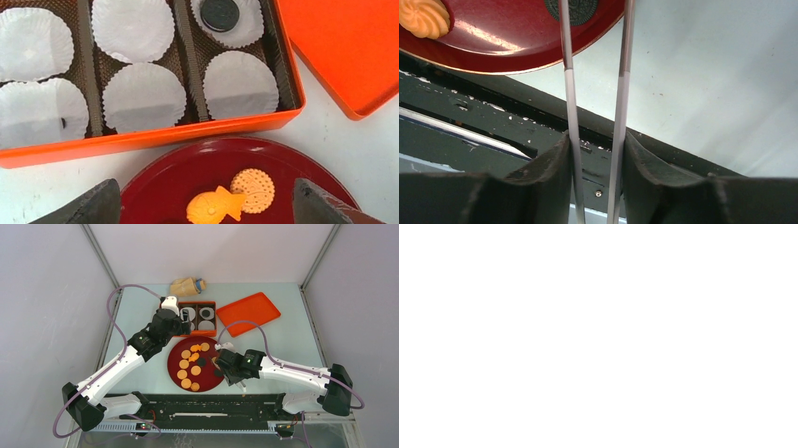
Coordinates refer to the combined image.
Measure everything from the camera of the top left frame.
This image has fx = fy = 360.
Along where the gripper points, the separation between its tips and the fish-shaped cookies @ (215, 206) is 11 cm.
